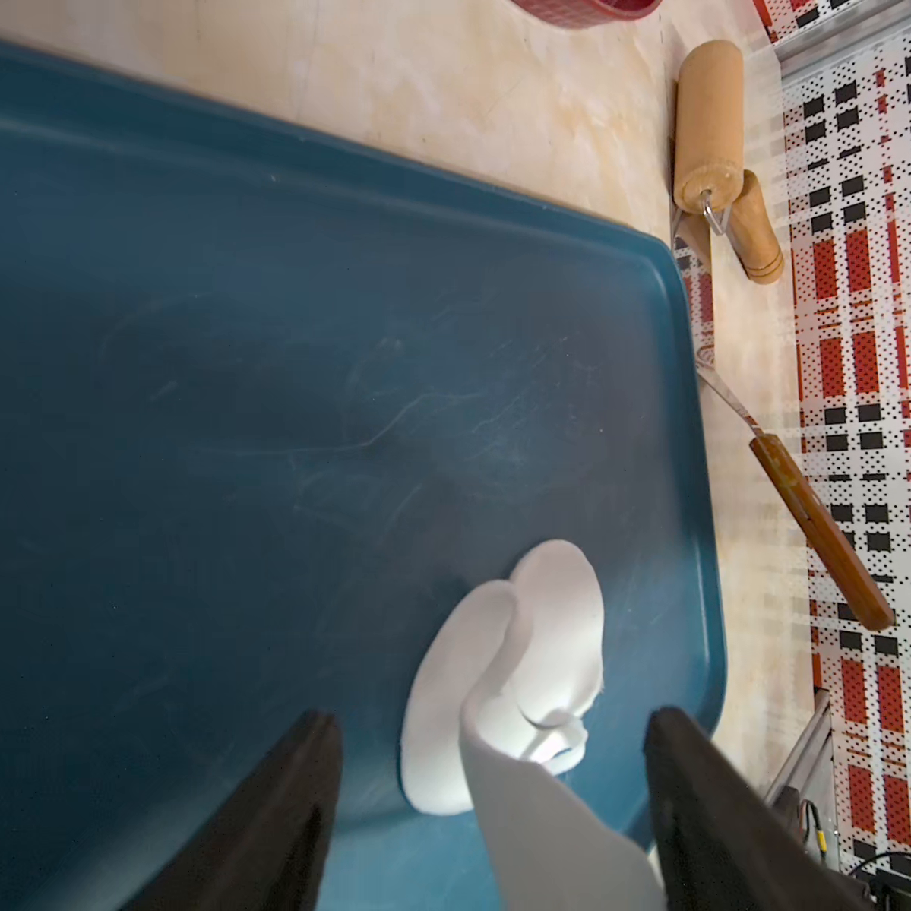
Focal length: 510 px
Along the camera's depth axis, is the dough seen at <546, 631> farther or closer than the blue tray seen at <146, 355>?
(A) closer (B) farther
(B) farther
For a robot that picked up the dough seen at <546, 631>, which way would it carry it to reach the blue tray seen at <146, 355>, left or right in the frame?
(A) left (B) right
(A) left
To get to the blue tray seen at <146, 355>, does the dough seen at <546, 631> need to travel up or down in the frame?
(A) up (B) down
(A) up
